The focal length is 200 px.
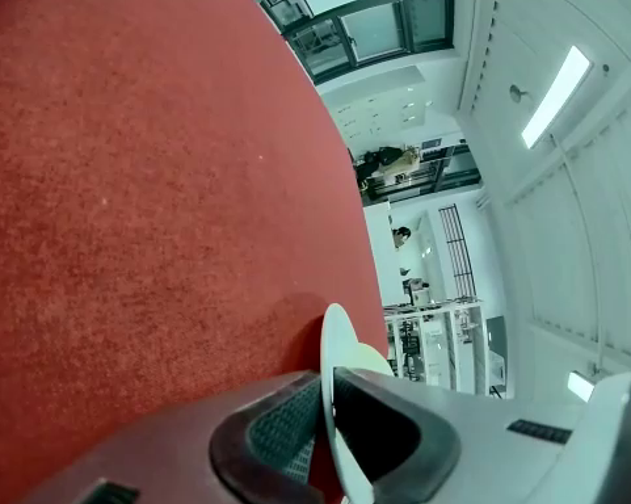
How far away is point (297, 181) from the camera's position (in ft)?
0.508

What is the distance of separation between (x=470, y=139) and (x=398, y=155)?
1043mm

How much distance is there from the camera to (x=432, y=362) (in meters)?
1.849

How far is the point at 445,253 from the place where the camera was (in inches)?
178.30

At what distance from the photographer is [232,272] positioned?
3.02 inches

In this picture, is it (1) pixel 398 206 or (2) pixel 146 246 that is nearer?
(2) pixel 146 246

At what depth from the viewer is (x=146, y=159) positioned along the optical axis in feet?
0.169

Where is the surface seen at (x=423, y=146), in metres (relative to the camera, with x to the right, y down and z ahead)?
(1.788, -1.818, 2.990)

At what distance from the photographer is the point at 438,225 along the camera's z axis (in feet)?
15.361

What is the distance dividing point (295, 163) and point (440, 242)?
547.8 centimetres

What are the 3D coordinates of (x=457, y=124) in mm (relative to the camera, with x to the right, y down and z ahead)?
(2131, -2014, 2462)

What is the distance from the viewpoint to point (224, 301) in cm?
6.9

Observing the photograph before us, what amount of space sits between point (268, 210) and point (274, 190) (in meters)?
0.018

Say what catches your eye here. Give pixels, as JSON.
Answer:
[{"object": "plate", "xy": [333, 366]}]

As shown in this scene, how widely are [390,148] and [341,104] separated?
4.102ft

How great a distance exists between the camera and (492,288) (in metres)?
3.942

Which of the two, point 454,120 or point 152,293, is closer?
point 152,293

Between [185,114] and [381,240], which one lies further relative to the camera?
[381,240]
